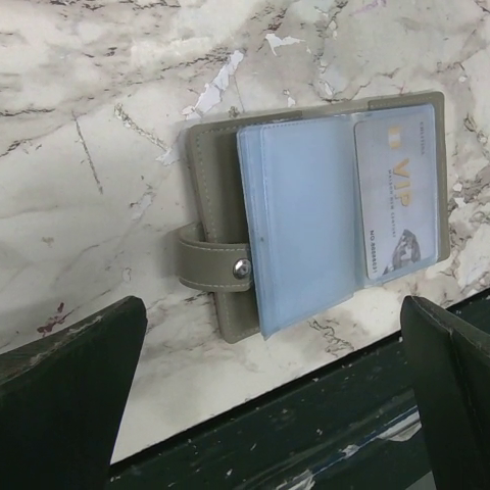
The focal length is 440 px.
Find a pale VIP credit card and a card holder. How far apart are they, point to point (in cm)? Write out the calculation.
Pale VIP credit card: at (395, 147), depth ≈ 23.9 cm
Card holder: at (272, 254), depth ≈ 19.5 cm
Difference in the image plane ≈ 8.6 cm
Depth difference = 23.9 - 19.5 = 4.4 cm
Straight-line distance = √(difference in the image plane² + depth difference²) = √(8.6² + 4.4²) = 9.7 cm
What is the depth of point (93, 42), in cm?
16.4
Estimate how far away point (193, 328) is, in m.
0.21
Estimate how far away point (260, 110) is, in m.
0.21
